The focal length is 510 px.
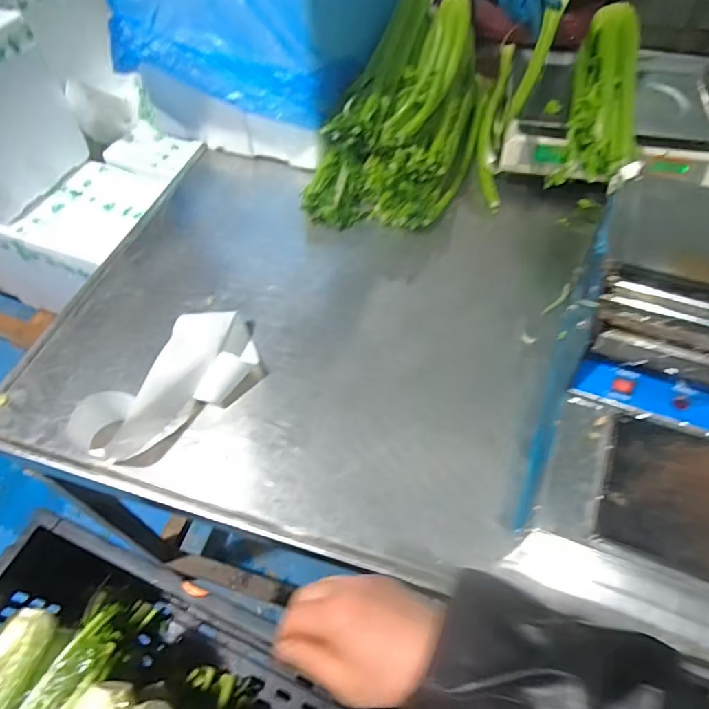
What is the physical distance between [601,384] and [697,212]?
222mm

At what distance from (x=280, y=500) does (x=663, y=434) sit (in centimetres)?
39.0

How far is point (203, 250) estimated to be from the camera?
31.14 inches

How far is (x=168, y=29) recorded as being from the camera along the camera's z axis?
727mm

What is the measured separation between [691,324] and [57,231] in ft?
4.466

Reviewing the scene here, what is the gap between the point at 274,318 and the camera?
71.5 centimetres

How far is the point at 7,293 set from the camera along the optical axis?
1.727 metres

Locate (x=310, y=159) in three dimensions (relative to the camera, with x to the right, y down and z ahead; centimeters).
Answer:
(-7.5, -33.1, 86.9)

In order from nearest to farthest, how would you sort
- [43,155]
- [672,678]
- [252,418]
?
[672,678] < [252,418] < [43,155]

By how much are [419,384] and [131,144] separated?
1.255 meters

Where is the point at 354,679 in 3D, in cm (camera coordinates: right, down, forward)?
(0.0, 19.9, 31.5)

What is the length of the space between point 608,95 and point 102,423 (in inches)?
32.11

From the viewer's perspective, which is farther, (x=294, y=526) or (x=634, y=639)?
(x=294, y=526)

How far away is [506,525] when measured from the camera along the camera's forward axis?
21.40 inches

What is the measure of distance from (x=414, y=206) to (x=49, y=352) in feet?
1.835

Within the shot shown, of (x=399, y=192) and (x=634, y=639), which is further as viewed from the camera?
(x=399, y=192)

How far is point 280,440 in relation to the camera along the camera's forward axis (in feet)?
1.989

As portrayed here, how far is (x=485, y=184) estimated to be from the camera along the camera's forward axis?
0.841 metres

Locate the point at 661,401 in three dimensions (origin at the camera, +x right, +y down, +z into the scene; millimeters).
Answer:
(296, 46, 491)

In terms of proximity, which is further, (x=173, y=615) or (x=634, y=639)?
(x=173, y=615)

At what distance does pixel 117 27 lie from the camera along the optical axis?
731 millimetres

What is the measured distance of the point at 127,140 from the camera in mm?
1467

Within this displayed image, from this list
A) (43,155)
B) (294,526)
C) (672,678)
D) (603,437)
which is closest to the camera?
(672,678)
